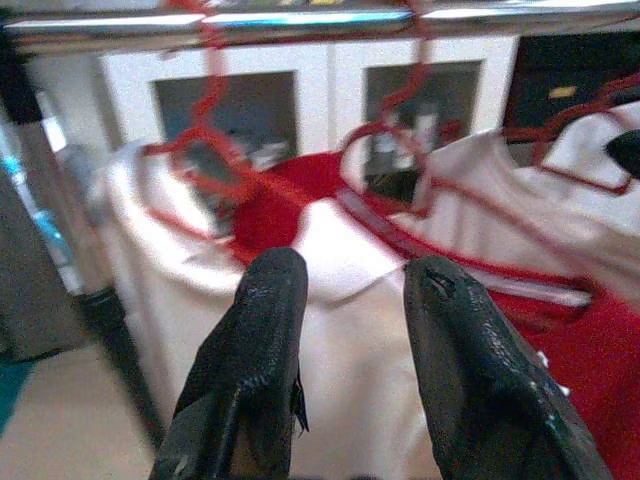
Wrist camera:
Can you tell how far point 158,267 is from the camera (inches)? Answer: Around 10.1 in.
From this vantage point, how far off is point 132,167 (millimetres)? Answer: Around 279 mm.
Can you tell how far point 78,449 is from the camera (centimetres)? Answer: Around 88.3 cm.
